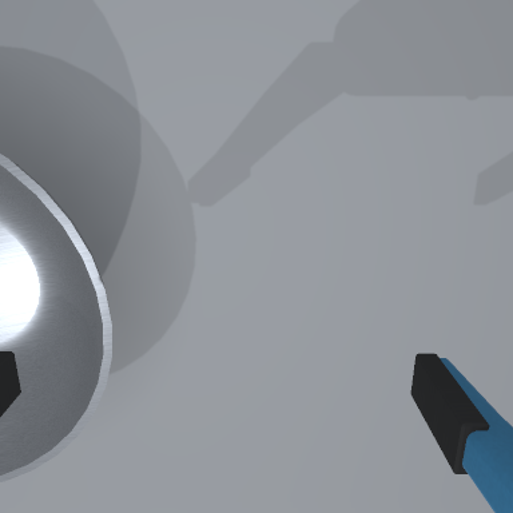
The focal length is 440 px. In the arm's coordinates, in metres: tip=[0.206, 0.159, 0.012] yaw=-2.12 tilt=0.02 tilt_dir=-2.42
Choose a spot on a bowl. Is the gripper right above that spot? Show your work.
Bowl: pixel (3, 299)
Spot straight below the gripper: (229, 268)
Error right in the picture ≈ -0.095 m
Error up in the picture ≈ -0.012 m
Picture right, in the arm's axes = (cos(yaw), sin(yaw)) = (cos(-2.12), sin(-2.12)) = (-0.522, -0.853)
Picture up, in the arm's axes = (-sin(yaw), cos(yaw)) = (0.853, -0.522)
Move = error right × picture right + error up × picture up = -0.095 × (-0.522, -0.853) + (-0.012) × (0.853, -0.522) = (0.039, 0.087) m
Target = tip + move = (0.206, 0.159) + (0.039, 0.087) = (0.245, 0.246) m
Length of the move = √(0.039² + 0.087²) = 0.095 m
Lined up (within 0.02 m)? 0.095 ≥ 0.02, so no
